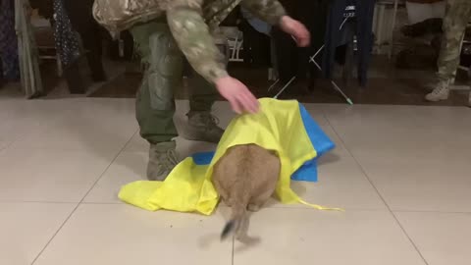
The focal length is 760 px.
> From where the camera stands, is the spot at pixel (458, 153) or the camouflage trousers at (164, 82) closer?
the camouflage trousers at (164, 82)
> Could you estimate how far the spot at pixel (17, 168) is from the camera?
12.7 ft
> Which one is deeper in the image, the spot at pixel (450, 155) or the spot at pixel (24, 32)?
the spot at pixel (24, 32)
